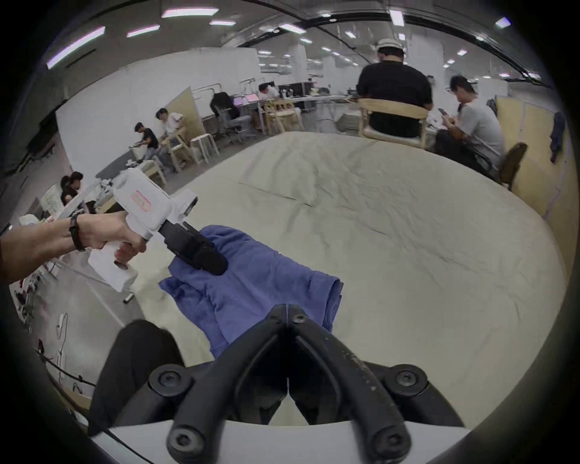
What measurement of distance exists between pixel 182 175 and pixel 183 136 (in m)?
0.80

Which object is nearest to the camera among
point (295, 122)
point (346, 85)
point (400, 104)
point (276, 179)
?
point (276, 179)

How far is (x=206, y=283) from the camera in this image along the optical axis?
0.799 feet

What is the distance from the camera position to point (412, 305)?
20.9 centimetres

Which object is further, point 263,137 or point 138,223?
point 263,137

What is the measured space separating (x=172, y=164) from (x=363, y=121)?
3.00 m

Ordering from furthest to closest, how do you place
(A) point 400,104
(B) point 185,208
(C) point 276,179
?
(A) point 400,104
(C) point 276,179
(B) point 185,208

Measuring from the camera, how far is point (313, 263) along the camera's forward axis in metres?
0.30

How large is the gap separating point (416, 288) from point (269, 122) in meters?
3.54

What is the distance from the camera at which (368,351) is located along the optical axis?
17.9cm

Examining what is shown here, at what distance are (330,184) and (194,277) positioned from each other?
413 millimetres

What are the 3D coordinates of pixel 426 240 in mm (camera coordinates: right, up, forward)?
(286, -16, 286)

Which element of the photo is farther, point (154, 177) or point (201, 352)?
point (154, 177)

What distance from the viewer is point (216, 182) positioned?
1.969 feet

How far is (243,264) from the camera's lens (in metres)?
0.26

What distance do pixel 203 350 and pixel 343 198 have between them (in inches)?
17.32

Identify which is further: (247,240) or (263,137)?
(263,137)

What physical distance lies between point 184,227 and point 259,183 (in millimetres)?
346

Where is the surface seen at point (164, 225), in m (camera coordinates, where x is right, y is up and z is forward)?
(-0.193, 0.011, 0.218)

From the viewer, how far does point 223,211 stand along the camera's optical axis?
45.5 centimetres

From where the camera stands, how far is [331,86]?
5952mm

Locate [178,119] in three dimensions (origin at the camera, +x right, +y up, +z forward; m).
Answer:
(-1.971, 1.993, 2.148)

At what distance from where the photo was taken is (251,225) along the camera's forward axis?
0.39m
